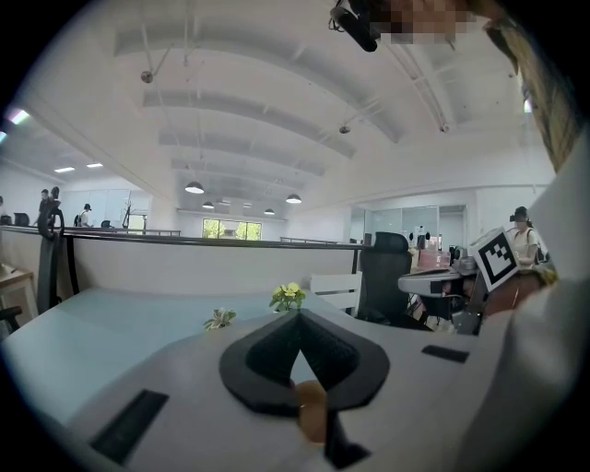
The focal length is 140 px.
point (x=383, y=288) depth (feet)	3.2
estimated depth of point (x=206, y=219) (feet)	14.5
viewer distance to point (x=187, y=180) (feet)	12.9
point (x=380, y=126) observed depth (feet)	7.1
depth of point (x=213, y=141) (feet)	9.7
